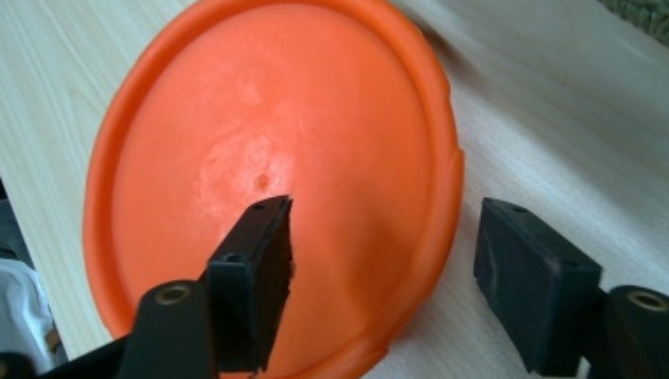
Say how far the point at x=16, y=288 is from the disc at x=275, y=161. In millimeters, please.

Best guess: 289 millimeters.

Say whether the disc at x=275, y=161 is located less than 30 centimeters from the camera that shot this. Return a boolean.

True

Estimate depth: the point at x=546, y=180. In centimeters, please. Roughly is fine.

The point at x=546, y=180 sits about 11 centimeters away.

